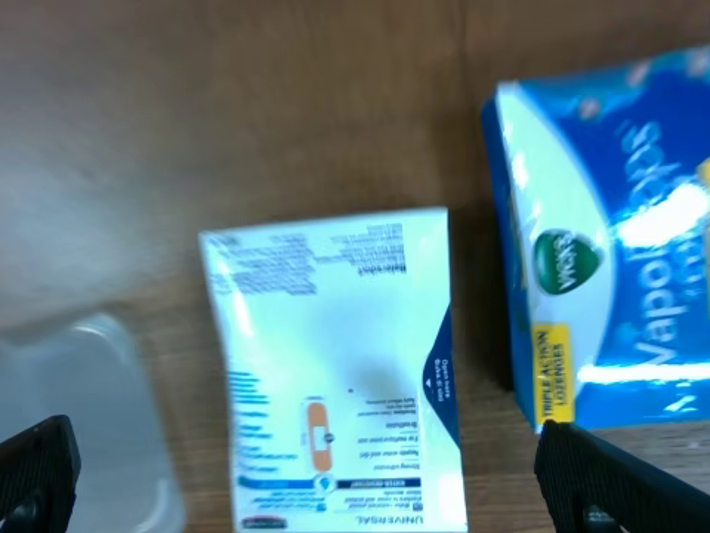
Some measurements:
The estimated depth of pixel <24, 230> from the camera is 19.9 cm.
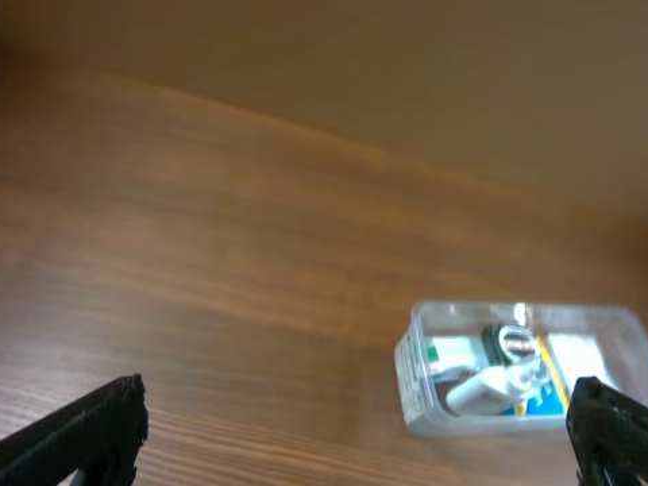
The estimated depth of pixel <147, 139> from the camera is 67.9 cm.
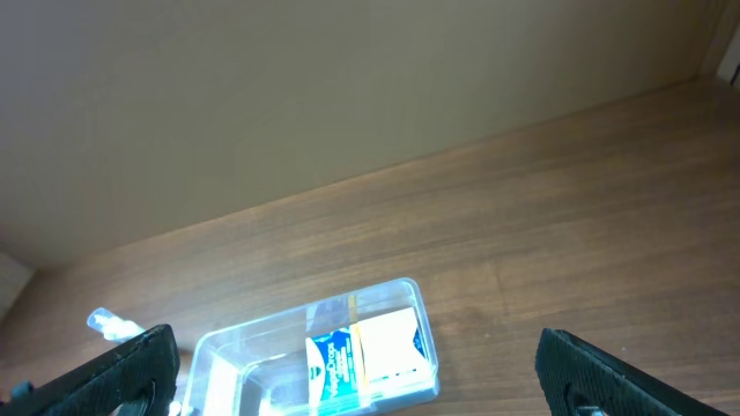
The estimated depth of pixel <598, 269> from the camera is 50.5 cm.
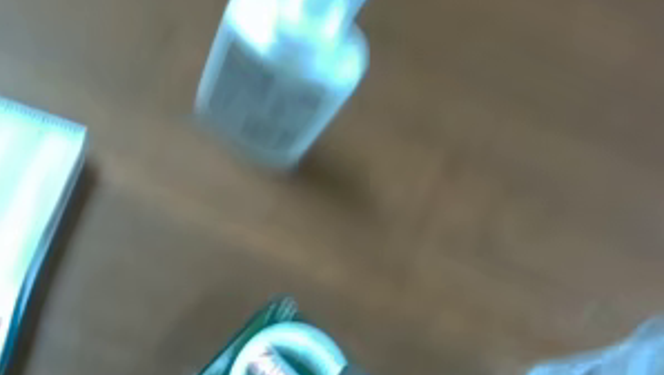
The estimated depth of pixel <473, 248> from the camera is 39.9 cm.
